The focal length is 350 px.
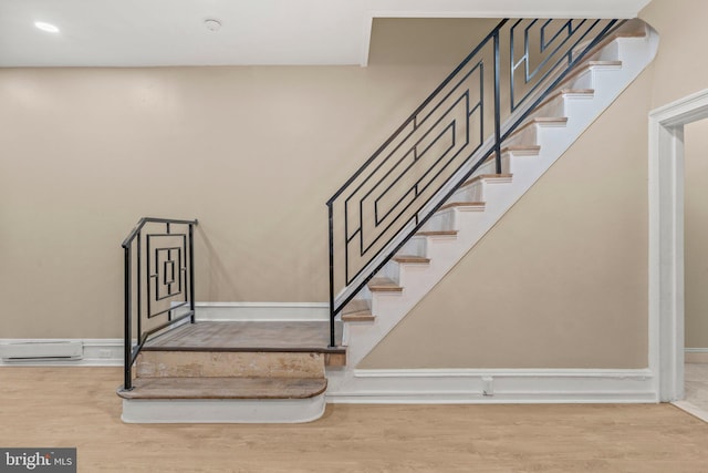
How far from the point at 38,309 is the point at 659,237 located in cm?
527

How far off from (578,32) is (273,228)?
3383 millimetres

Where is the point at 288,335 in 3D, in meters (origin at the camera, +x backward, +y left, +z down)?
(-2.78, 0.52, 0.79)

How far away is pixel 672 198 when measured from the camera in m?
2.42

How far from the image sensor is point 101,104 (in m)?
3.34

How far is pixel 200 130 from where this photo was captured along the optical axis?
332 centimetres

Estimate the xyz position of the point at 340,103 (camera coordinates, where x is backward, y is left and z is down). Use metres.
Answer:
(-3.29, 0.13, -1.26)

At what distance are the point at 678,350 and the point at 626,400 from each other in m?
0.50

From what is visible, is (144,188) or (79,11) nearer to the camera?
(79,11)

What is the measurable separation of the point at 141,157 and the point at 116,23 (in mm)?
1115

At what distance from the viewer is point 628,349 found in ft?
8.15

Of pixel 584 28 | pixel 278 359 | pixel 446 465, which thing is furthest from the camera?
pixel 584 28

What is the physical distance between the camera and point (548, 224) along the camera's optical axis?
8.16ft

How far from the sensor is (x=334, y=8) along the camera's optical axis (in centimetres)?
250

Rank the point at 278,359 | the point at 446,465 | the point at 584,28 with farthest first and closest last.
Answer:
the point at 584,28
the point at 278,359
the point at 446,465

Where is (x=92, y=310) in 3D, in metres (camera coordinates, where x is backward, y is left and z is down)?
(-3.33, 2.50, 0.71)

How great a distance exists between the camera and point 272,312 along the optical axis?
10.8 ft

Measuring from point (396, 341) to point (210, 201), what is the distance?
7.10 ft

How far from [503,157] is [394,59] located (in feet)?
4.85

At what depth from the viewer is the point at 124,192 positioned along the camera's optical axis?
334 centimetres

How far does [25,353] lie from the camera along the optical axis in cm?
319

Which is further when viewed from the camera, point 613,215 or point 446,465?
point 613,215
